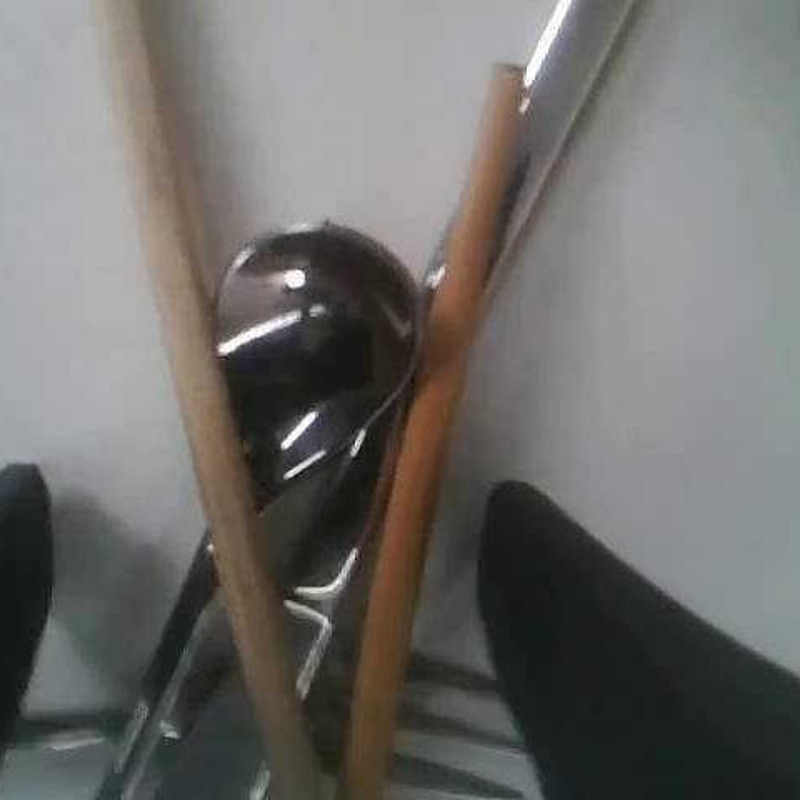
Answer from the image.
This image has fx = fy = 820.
Q: Which way and how far, horizontally and vertically, to line the fingers up with the spoon at 319,332? Answer in a sentence.
A: To point right at the spoon at 319,332, I need to shift 0.2 in to the right and 1.5 in up.
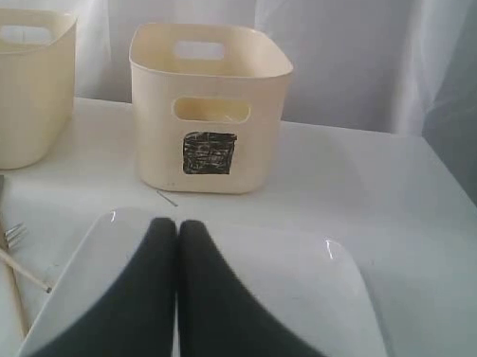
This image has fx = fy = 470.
Q: Which way and how far, horizontally and vertically, to line the fingers up with the square plate at 321,297? Answer in a sentence.
A: To point right at the square plate at 321,297, I need to shift 4.9 in to the right and 8.0 in down.
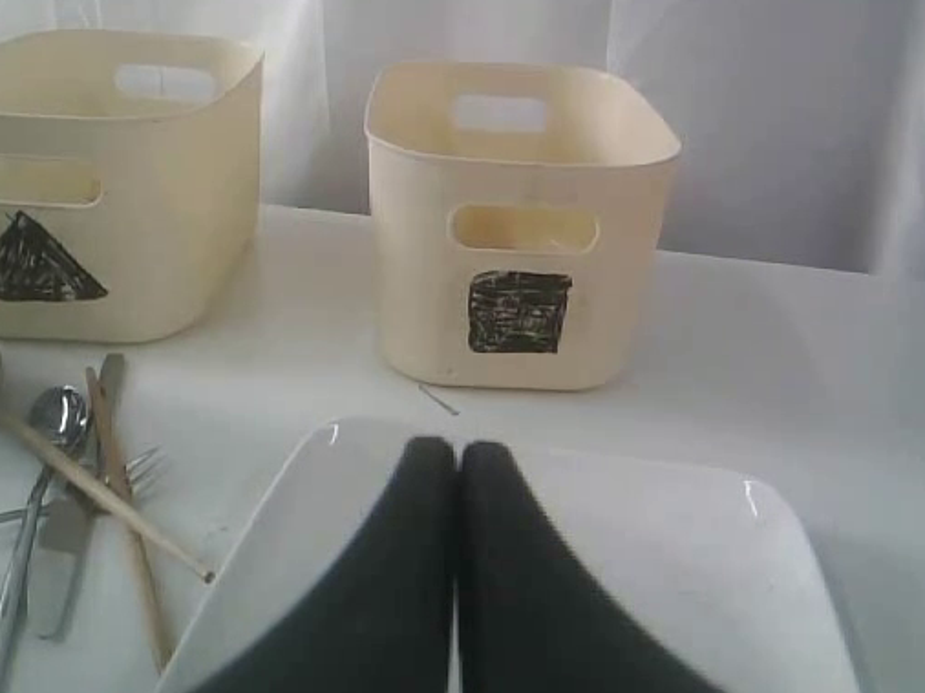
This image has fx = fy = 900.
Q: Which way and how far, horizontally and vertically, to line the fingers up with the big white plate at 677,589? Answer in a sentence.
A: To point right at the big white plate at 677,589, I need to shift 3.9 in to the right and 8.0 in down.
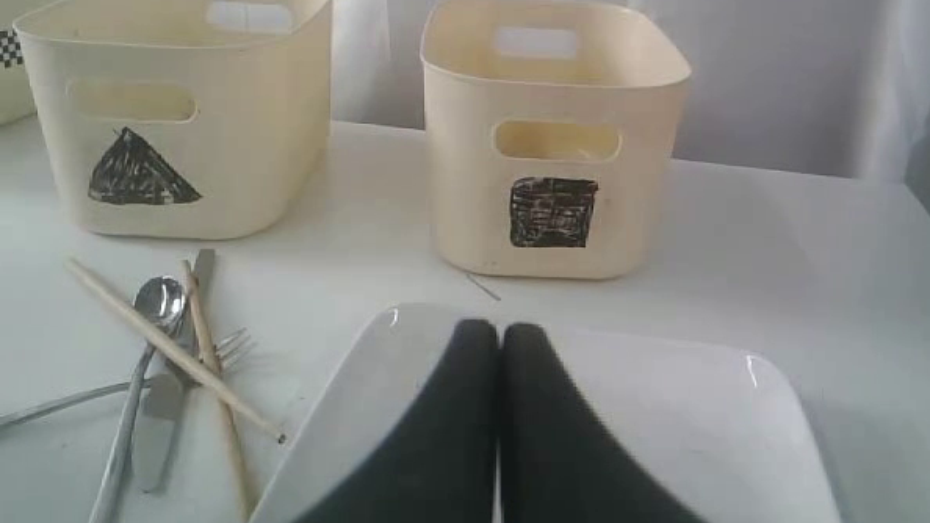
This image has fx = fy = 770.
Q: Which way and how far, horizontally and vertically, to line the fingers up with the large white square plate at 688,450? Answer in a sentence.
A: To point right at the large white square plate at 688,450, I need to shift 3.9 in to the right and 8.0 in down.
